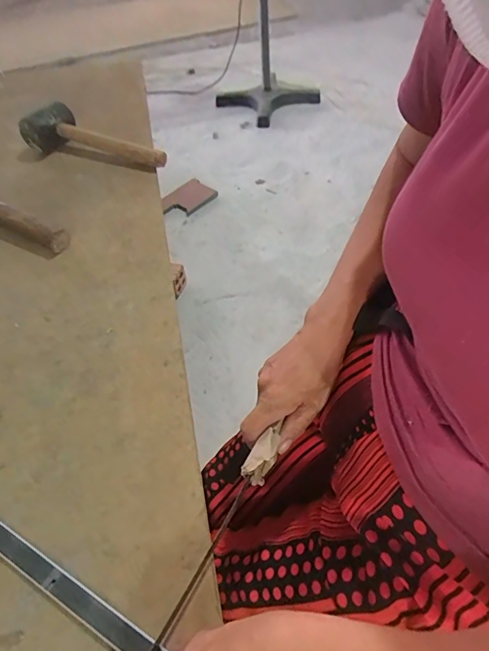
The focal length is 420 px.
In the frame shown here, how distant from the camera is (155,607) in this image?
31.2 cm

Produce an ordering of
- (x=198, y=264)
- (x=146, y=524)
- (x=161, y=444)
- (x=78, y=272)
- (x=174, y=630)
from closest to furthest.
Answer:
(x=174, y=630) → (x=146, y=524) → (x=161, y=444) → (x=78, y=272) → (x=198, y=264)

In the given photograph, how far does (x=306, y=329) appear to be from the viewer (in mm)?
387

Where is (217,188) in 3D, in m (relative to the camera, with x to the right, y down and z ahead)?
(-0.110, -0.554, 1.683)

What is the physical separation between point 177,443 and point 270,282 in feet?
3.20

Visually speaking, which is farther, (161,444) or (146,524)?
(161,444)

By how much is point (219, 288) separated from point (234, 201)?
1.600 feet

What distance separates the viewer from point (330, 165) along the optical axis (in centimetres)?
174.5

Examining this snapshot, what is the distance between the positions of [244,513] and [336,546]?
15.9 centimetres

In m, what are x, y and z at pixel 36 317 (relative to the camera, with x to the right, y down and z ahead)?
(-0.250, -0.009, 0.503)

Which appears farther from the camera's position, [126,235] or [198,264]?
[198,264]

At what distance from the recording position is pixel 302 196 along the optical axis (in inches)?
63.21

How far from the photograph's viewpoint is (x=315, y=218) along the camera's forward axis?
148.5 centimetres

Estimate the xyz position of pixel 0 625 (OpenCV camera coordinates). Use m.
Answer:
(-0.181, 0.223, 0.310)

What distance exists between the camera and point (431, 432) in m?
0.29

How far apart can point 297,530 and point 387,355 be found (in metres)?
0.19

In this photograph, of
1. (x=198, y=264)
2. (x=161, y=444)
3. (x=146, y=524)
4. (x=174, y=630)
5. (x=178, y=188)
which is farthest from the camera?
(x=178, y=188)

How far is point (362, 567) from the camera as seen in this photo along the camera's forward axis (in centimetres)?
33.8

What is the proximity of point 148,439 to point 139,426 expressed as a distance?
0.02m

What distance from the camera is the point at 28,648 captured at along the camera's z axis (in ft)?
0.98

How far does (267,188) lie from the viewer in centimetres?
166.3

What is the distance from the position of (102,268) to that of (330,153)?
60.06 inches

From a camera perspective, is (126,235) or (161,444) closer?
(161,444)
